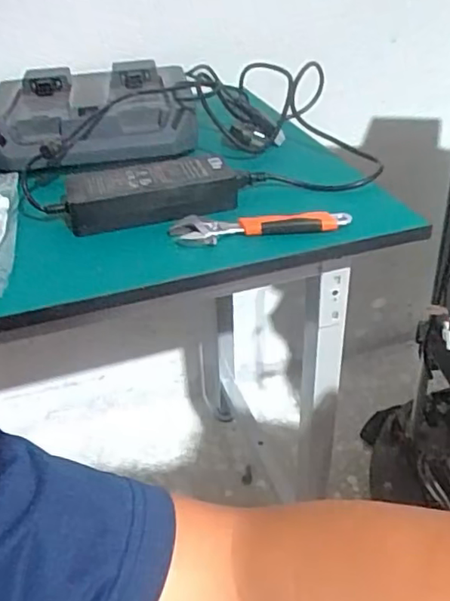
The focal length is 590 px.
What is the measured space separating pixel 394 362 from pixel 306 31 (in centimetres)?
88.2

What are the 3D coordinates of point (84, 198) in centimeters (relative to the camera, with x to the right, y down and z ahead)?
(-14.9, -10.8, 62.6)

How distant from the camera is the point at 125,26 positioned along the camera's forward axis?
961 mm

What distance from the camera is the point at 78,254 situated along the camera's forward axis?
617mm

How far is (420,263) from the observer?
1.445 metres

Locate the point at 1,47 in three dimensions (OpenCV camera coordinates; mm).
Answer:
(-357, -405, 928)

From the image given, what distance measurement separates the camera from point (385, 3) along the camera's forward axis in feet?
3.770

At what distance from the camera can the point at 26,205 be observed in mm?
679

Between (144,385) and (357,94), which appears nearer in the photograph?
(357,94)

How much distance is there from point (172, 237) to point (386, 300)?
3.220 ft

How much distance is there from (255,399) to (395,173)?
634 millimetres

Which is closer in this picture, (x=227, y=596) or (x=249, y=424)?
(x=227, y=596)

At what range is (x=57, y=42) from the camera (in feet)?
3.094

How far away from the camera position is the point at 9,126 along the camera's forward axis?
2.480 feet

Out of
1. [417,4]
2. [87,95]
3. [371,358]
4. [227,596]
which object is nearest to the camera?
[227,596]

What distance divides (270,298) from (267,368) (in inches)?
8.38

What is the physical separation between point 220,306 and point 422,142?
0.591m

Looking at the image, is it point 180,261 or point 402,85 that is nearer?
point 180,261

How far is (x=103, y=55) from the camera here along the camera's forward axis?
0.976 metres

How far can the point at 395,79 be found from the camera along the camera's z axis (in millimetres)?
1234

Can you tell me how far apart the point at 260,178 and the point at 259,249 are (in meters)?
0.147

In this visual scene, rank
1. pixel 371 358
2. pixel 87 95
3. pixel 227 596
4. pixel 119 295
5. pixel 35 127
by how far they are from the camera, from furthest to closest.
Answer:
pixel 371 358 → pixel 87 95 → pixel 35 127 → pixel 119 295 → pixel 227 596

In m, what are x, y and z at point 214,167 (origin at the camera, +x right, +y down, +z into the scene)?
(-0.013, -0.154, 0.681)
